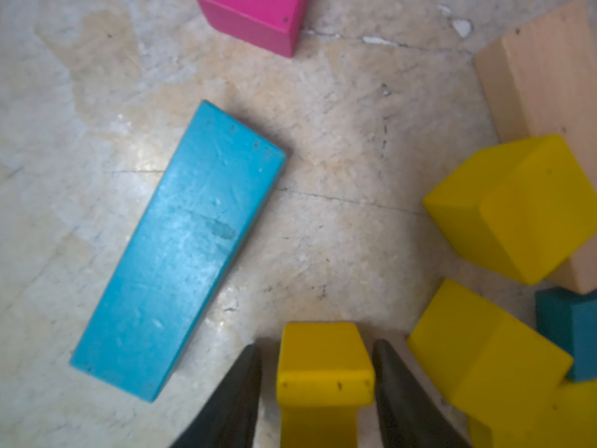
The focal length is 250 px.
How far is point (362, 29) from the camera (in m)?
0.090
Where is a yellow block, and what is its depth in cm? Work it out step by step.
Position in the image: (497, 369)
Opposite edges: (454, 405), (513, 317)
Size in the image = √((513 − 454)² + (405 − 317)²) = 106 px
Real size ≈ 3.1 cm
Depth = focal length × real size / size in the image = 250 × 3.1 / 106 = 7.3 cm
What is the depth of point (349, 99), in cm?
9.2
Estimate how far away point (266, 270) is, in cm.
9.6
